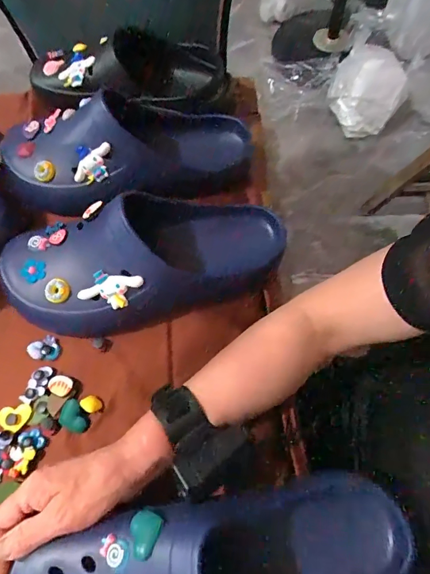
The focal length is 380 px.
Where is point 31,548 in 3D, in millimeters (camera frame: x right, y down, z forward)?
(-137, 195, 286)

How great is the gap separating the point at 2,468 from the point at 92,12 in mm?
525

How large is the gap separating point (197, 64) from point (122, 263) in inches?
12.80

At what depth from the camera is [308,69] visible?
1.218m

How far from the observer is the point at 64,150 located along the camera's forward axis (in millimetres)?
433

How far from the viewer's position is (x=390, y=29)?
4.061ft

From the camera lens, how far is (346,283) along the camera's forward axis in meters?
0.349

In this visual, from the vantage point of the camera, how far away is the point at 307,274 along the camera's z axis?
1075 millimetres

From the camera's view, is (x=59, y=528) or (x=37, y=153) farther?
(x=37, y=153)

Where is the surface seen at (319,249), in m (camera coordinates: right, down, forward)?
(0.303, -0.109, 1.114)

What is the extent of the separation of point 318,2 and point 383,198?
2.903 ft

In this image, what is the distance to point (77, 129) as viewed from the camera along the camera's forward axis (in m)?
0.421

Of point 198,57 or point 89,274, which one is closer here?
point 89,274

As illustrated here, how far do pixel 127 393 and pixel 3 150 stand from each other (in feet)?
1.043

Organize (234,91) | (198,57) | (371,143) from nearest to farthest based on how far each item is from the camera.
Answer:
(198,57)
(234,91)
(371,143)

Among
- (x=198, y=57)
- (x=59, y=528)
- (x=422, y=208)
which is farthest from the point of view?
(x=422, y=208)

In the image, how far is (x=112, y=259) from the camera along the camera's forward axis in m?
0.369

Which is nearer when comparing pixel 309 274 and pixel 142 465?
pixel 142 465

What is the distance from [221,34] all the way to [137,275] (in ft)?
1.067

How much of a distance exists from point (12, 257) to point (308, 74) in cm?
117.5

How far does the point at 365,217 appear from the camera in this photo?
1.094m

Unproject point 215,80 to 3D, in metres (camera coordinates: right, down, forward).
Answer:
(0.001, -0.293, 0.546)

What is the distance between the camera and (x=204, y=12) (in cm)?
42.3
